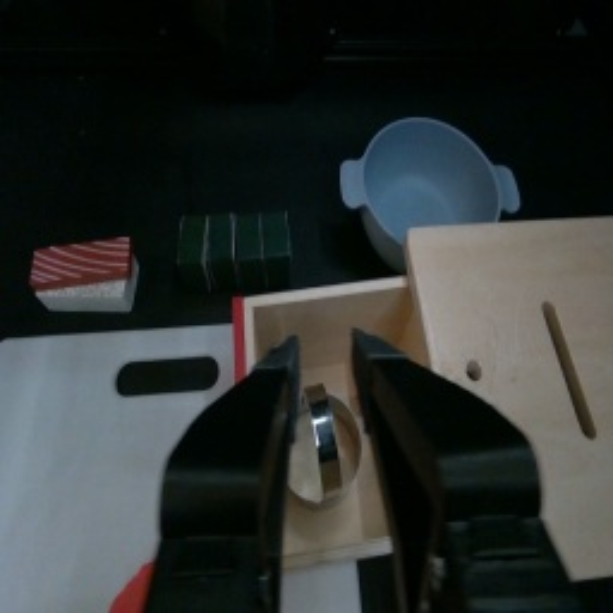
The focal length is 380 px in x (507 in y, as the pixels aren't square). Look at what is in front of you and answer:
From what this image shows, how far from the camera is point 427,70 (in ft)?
1.580

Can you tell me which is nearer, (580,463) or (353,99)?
(580,463)

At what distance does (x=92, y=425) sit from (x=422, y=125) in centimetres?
35.3

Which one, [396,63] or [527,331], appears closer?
[527,331]

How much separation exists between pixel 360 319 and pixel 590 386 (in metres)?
0.135

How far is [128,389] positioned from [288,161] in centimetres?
23.6

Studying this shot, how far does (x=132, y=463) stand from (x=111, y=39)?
39.7 centimetres

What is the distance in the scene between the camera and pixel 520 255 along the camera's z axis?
9.22 inches

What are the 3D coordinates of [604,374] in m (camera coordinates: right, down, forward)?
(0.170, 0.029, 0.212)

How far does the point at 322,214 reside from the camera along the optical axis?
0.384 meters

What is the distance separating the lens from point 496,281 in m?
0.227

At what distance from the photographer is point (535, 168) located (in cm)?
42.5

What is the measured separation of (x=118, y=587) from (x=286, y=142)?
1.129ft

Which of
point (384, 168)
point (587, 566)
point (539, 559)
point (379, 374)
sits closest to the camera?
point (539, 559)

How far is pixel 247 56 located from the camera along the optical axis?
42.4 centimetres

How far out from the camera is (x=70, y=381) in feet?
1.003

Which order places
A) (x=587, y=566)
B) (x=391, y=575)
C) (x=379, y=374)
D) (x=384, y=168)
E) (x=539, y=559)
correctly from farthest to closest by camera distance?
(x=384, y=168) > (x=391, y=575) > (x=587, y=566) > (x=379, y=374) > (x=539, y=559)

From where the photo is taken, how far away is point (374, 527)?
0.265 meters

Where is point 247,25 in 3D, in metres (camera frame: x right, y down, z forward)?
(-0.064, -0.230, 0.406)

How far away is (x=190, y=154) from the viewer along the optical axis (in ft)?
1.338

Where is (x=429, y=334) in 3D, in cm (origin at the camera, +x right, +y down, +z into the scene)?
(7.0, 1.2, 21.3)

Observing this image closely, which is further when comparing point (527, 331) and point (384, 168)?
point (384, 168)
